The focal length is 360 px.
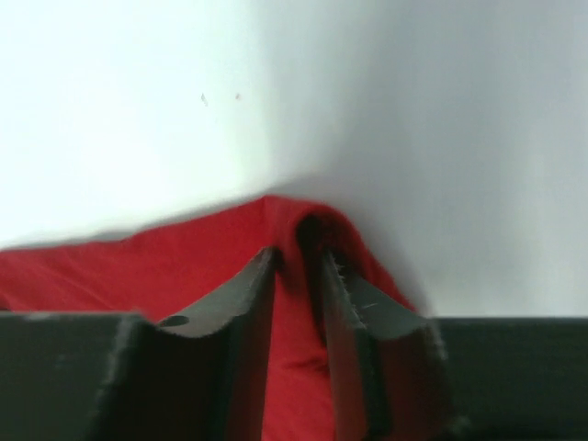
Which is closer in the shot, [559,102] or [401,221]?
[559,102]

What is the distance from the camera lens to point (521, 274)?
140 mm

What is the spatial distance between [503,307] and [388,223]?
0.059 metres

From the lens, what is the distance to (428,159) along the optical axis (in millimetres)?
143

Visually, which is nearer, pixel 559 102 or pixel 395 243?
pixel 559 102

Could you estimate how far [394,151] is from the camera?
149mm

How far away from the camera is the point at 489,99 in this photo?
0.125 m

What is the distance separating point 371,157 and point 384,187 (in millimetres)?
14

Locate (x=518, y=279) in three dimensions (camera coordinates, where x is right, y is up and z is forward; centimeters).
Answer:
(8.5, -1.8, 14.1)

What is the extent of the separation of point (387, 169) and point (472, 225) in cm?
4.2

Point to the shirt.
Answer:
(184, 257)

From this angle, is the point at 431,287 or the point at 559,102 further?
the point at 431,287

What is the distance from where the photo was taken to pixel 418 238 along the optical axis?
15.7 cm

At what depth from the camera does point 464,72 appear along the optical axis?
126mm

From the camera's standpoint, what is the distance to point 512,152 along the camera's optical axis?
12.8 cm

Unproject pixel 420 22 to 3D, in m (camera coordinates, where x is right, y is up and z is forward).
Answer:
(0.042, 0.078, 0.127)

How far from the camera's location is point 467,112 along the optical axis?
0.130 meters

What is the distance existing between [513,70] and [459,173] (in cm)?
3.9
